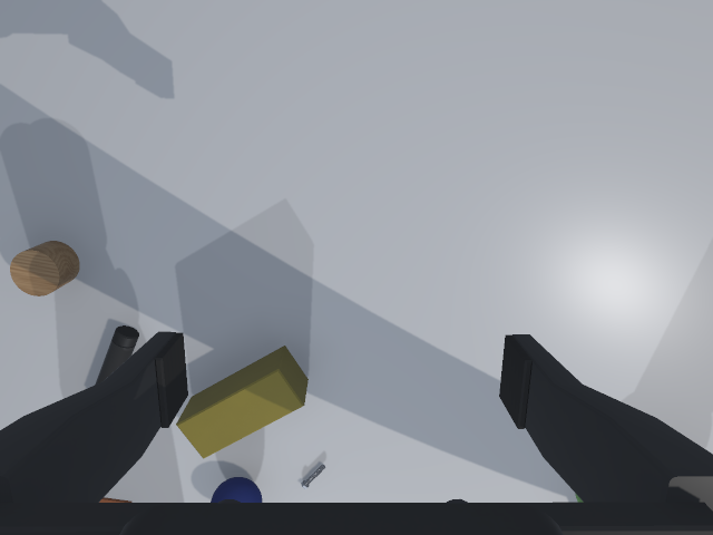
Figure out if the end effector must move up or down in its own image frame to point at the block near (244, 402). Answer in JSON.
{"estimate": "down"}
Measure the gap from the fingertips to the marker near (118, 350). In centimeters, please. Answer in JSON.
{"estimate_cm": 27.6}
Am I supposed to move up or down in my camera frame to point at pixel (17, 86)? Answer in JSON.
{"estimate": "up"}
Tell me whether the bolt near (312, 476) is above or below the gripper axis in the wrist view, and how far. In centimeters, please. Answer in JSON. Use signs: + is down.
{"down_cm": 20.7}
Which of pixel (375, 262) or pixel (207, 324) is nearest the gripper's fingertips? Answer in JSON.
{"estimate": "pixel (375, 262)"}
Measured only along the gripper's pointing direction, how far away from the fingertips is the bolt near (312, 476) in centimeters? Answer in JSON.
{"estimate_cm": 21.9}
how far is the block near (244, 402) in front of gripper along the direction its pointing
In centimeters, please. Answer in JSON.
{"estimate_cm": 18.2}
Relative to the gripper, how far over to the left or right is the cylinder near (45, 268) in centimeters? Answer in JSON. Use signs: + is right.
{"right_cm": -20.0}
